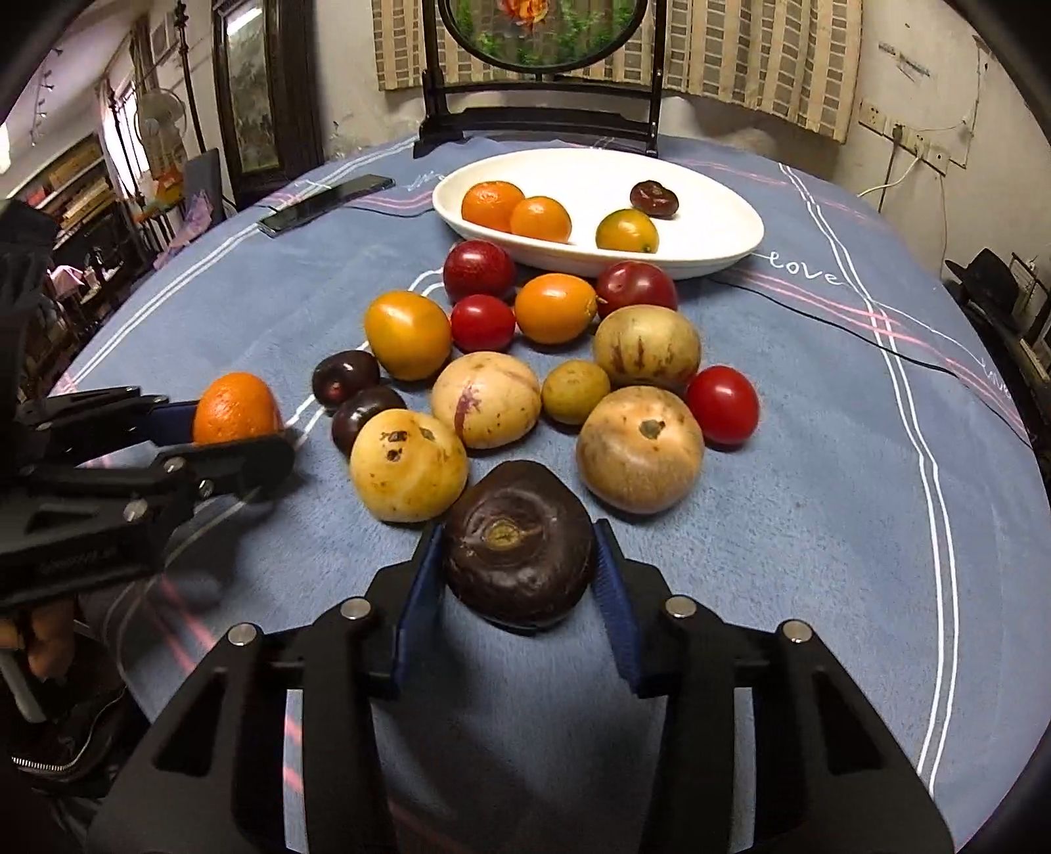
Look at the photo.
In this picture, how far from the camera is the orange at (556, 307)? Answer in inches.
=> The range from the camera to the orange at (556, 307) is 6.9 in.
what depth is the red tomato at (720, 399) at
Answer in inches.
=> The red tomato at (720, 399) appears at a camera distance of 5.5 in.
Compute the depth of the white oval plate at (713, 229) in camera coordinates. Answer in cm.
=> In camera coordinates, the white oval plate at (713, 229) has a depth of 26.8 cm.
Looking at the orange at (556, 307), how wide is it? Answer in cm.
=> The real-world width of the orange at (556, 307) is close to 3.8 cm.
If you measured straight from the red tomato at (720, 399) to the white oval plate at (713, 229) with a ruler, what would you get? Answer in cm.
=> Taking depth into account, the red tomato at (720, 399) and the white oval plate at (713, 229) are 21.1 cm apart.
